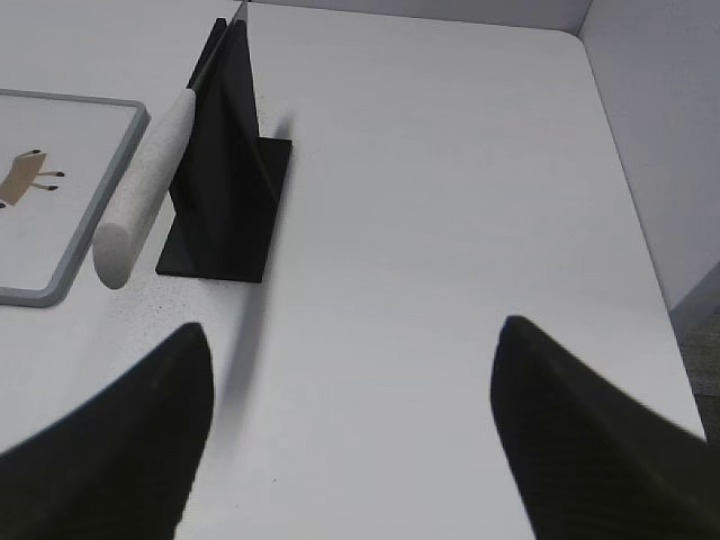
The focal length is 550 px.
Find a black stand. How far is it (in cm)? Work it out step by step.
Position in the image: (230, 169)
Edges: (208, 278), (250, 64)
Apparent size = sqrt((250 - 208)^2 + (278 - 64)^2) = 218 px
Real size ≈ 17.5 cm
Depth = focal length * real size / apparent size = 550 * 17.5 / 218 = 44.2 cm
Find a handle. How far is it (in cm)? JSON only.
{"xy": [146, 186], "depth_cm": 26.9}
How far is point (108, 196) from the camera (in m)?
0.457
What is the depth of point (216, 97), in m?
0.364
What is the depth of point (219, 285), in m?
0.410
